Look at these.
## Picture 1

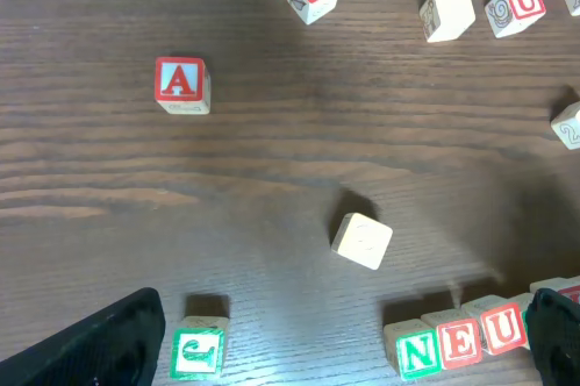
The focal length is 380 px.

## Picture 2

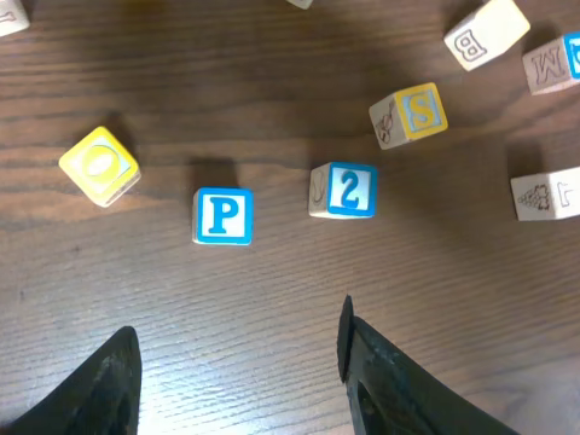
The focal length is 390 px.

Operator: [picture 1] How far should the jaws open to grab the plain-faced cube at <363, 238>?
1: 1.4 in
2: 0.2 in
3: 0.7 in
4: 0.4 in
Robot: 1
